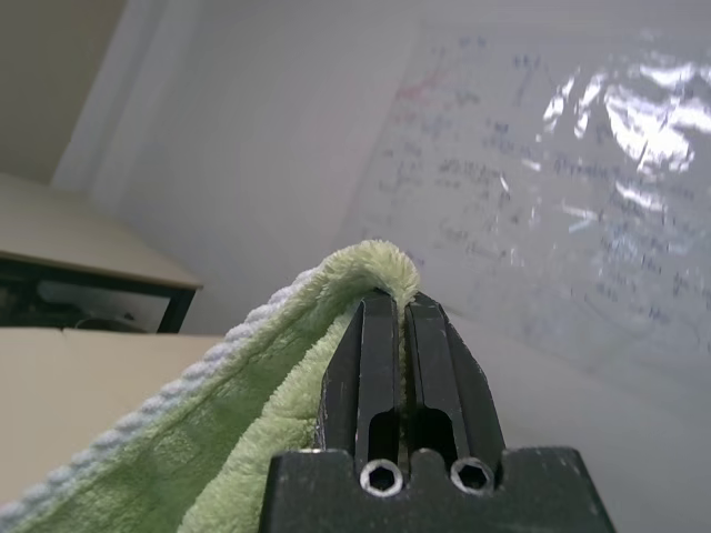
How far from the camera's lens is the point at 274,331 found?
13.6cm

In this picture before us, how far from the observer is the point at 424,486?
0.064 m

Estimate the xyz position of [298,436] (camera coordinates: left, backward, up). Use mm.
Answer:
(12, -105, -41)

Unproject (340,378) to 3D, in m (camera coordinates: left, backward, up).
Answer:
(0.002, -0.090, -0.023)

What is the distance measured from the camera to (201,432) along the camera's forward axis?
0.134 meters

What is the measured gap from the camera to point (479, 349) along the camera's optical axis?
110.9cm

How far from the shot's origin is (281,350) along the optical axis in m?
0.136

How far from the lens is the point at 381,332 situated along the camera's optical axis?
10.0cm

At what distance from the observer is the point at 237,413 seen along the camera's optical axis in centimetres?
13.5

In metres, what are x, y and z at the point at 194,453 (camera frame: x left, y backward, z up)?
(0.047, -0.133, -0.057)

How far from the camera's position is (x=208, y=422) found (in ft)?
0.441

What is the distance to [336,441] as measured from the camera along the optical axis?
76 millimetres
